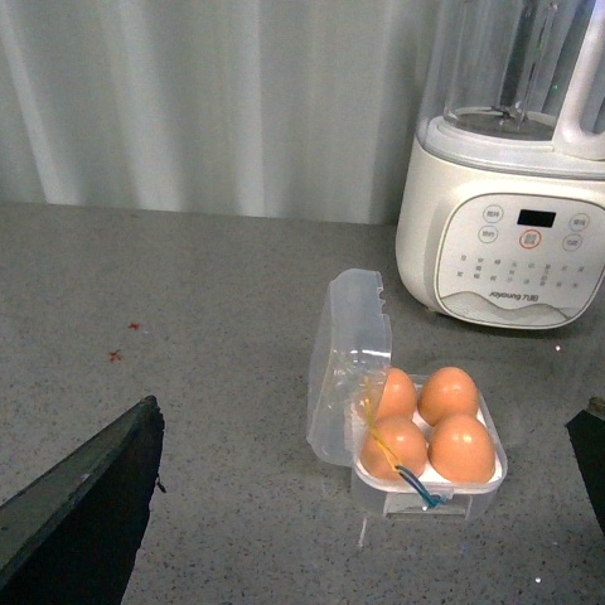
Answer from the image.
Hey, how would you shift the box @ (x=352, y=352) so it ends up where the white appliance @ (x=519, y=183) is? Use the camera's left/right, up/down and forward/back.

right by 0.149 m; up by 0.128 m; forward by 0.150 m

Right or left — which way should the gripper go to line up with the egg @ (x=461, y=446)?

right

If the gripper moves 0.3 m forward, will its fingertips overshoot the egg? Return a boolean.

true

To widen the gap from the egg, which vertical direction should the gripper move in the picture?

up

